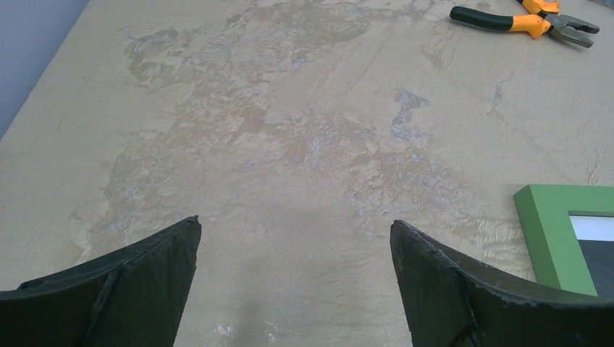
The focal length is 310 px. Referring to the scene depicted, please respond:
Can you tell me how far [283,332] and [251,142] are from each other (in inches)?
5.74

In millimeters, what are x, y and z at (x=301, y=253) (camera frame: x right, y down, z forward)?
(-7, 53, 216)

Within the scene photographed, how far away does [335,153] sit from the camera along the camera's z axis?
0.831ft

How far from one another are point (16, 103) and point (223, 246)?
25.1 centimetres

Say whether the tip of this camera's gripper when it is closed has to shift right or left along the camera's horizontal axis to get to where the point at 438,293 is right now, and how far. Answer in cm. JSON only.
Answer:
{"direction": "right", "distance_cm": 4.7}

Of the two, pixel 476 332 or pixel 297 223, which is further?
pixel 297 223

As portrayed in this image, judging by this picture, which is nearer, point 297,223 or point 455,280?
point 455,280

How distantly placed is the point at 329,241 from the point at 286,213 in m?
0.037

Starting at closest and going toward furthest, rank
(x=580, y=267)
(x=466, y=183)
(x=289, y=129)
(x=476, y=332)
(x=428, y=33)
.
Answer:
(x=476, y=332), (x=580, y=267), (x=466, y=183), (x=289, y=129), (x=428, y=33)

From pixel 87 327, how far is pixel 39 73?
0.349 m

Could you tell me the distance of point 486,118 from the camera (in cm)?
26.9

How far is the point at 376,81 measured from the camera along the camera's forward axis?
0.948 feet

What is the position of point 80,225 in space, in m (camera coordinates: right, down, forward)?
(-0.171, 0.036, 0.227)

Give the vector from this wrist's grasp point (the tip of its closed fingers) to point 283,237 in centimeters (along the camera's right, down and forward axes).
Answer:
(-1.2, 1.9, 7.3)

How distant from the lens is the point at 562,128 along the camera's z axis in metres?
0.263

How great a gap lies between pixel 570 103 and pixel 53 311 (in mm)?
367

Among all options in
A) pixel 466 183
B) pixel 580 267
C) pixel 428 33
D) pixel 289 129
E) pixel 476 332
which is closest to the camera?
pixel 476 332

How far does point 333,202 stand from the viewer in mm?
234

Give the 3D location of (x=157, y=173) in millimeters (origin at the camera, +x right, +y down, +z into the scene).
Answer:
(-123, -3, 246)

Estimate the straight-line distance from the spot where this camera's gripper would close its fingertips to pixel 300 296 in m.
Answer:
0.077

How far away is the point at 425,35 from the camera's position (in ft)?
1.044

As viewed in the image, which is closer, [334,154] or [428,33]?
[334,154]

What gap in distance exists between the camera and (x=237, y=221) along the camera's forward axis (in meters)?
0.227

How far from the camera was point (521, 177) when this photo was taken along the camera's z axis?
0.242 meters

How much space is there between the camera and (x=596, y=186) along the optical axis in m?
0.237

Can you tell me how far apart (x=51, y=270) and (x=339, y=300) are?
19.8cm

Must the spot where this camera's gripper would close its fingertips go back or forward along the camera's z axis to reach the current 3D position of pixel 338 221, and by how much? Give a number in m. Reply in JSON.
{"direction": "forward", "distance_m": 0.078}
